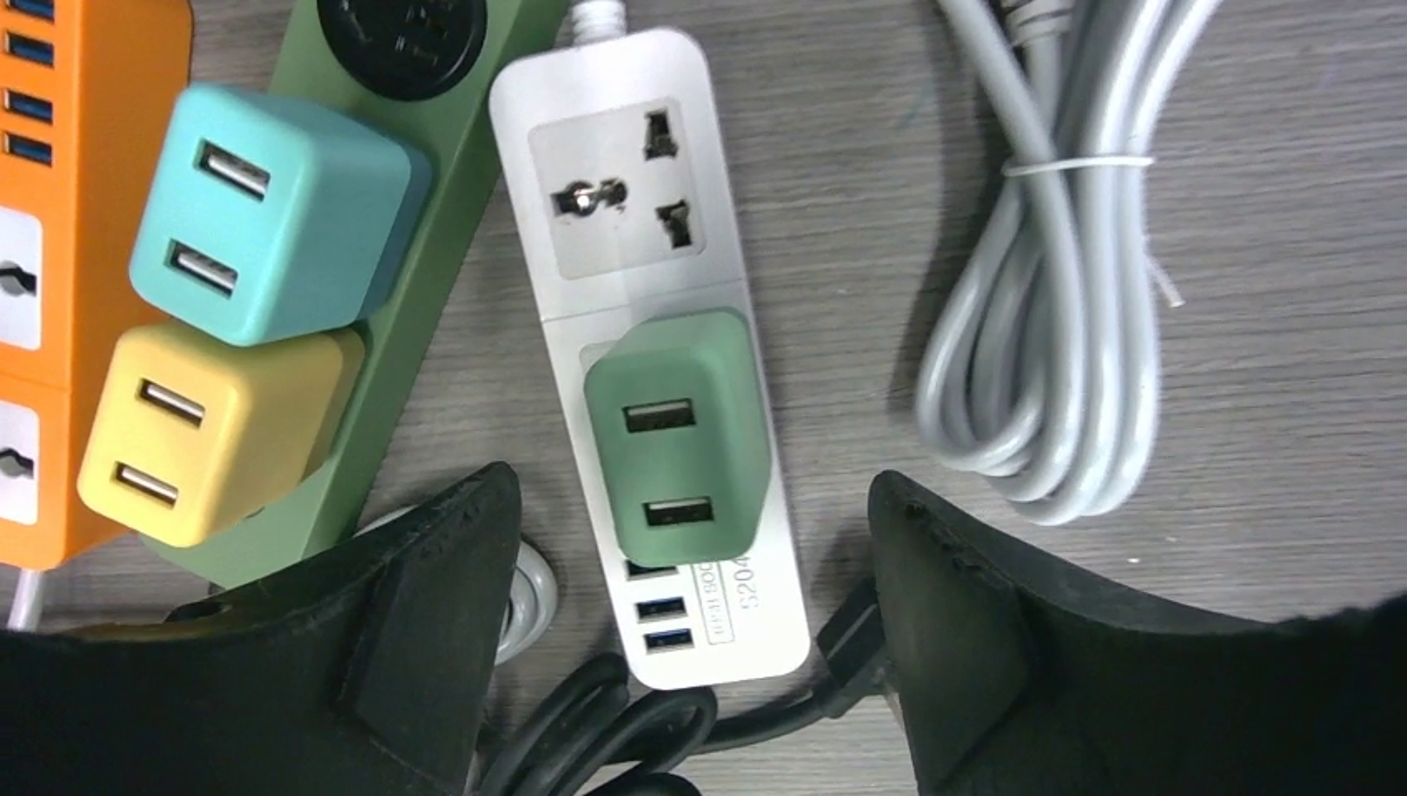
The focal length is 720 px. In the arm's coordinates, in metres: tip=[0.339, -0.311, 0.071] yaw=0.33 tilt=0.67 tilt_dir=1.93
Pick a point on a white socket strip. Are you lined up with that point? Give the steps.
White socket strip: at (632, 264)
Going straight down, the gripper lands at: (691, 488)
Error right in the image ≈ -0.014 m
Error up in the image ≈ 0.046 m
Image right, in the arm's axes = (cos(yaw), sin(yaw)) = (cos(0.33), sin(0.33)) = (0.946, 0.324)
Image up, in the arm's axes = (-sin(yaw), cos(yaw)) = (-0.324, 0.946)
Move = error right × image right + error up × image up = -0.014 × (0.946, 0.324) + 0.046 × (-0.324, 0.946) = (-0.028, 0.039) m
New position = tip + move = (0.339, -0.311) + (-0.028, 0.039) = (0.311, -0.272) m
Distance to move = √((-0.028)² + 0.039²) = 0.048 m
Lined up (within 0.02 m)? 0.048 ≥ 0.02, so no
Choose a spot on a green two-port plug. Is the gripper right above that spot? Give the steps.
Green two-port plug: at (676, 410)
Going straight down, the gripper lands at: (691, 488)
Error right in the image ≈ -0.001 m
Error up in the image ≈ 0.022 m
Image right, in the arm's axes = (cos(yaw), sin(yaw)) = (cos(0.33), sin(0.33)) = (0.946, 0.324)
Image up, in the arm's axes = (-sin(yaw), cos(yaw)) = (-0.324, 0.946)
Move = error right × image right + error up × image up = -0.001 × (0.946, 0.324) + 0.022 × (-0.324, 0.946) = (-0.008, 0.020) m
New position = tip + move = (0.339, -0.311) + (-0.008, 0.020) = (0.331, -0.291) m
Distance to move = √((-0.008)² + 0.020²) = 0.022 m
Lined up (within 0.02 m)? 0.022 ≥ 0.02, so no
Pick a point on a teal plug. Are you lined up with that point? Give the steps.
Teal plug: at (286, 199)
Going straight down, the gripper lands at: (691, 488)
Error right in the image ≈ -0.065 m
Error up in the image ≈ 0.057 m
Image right, in the arm's axes = (cos(yaw), sin(yaw)) = (cos(0.33), sin(0.33)) = (0.946, 0.324)
Image up, in the arm's axes = (-sin(yaw), cos(yaw)) = (-0.324, 0.946)
Move = error right × image right + error up × image up = -0.065 × (0.946, 0.324) + 0.057 × (-0.324, 0.946) = (-0.080, 0.033) m
New position = tip + move = (0.339, -0.311) + (-0.080, 0.033) = (0.259, -0.278) m
Distance to move = √((-0.080)² + 0.033²) = 0.087 m
Lined up (within 0.02 m)? 0.087 ≥ 0.02, so no
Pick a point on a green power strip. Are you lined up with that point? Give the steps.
Green power strip: at (306, 523)
Going straight down, the gripper lands at: (691, 488)
Error right in the image ≈ -0.102 m
Error up in the image ≈ -0.020 m
Image right, in the arm's axes = (cos(yaw), sin(yaw)) = (cos(0.33), sin(0.33)) = (0.946, 0.324)
Image up, in the arm's axes = (-sin(yaw), cos(yaw)) = (-0.324, 0.946)
Move = error right × image right + error up × image up = -0.102 × (0.946, 0.324) + (-0.020) × (-0.324, 0.946) = (-0.090, -0.052) m
New position = tip + move = (0.339, -0.311) + (-0.090, -0.052) = (0.249, -0.363) m
Distance to move = √((-0.090)² + (-0.052)²) = 0.104 m
Lined up (within 0.02 m)? 0.104 ≥ 0.02, so no
